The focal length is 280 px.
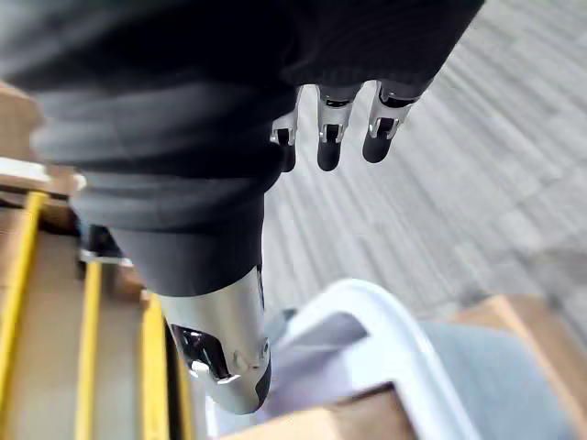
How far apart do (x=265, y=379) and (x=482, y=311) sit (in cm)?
38.8

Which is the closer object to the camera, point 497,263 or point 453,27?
point 453,27

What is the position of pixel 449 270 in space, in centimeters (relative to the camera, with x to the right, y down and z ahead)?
(34.9, 9.0, 59.7)

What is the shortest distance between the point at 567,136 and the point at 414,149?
283mm

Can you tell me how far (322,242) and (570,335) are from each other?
2.009 feet

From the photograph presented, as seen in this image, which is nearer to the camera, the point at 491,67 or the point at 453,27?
the point at 453,27

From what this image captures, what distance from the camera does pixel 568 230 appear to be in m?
0.452

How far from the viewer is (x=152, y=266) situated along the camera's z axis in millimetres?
71

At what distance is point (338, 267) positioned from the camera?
85.9cm

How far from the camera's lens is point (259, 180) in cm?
6.6

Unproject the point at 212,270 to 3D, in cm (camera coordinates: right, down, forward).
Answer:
(-2.0, 1.1, 7.6)

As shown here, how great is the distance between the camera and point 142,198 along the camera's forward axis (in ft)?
0.187

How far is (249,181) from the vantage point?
6.3 centimetres

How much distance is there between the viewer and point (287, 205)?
1124mm

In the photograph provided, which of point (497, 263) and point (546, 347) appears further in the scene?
point (497, 263)

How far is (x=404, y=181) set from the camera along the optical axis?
0.706 meters

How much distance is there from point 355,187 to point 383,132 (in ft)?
2.361

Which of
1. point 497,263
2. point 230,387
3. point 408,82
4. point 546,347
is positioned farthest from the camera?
point 497,263

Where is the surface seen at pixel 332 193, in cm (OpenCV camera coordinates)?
(15.1, -11.7, 91.7)

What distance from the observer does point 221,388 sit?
0.436 feet

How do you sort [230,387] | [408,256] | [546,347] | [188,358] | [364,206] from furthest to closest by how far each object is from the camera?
[364,206] → [408,256] → [546,347] → [230,387] → [188,358]

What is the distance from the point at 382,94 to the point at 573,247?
54.6cm

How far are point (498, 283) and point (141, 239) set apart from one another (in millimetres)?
638
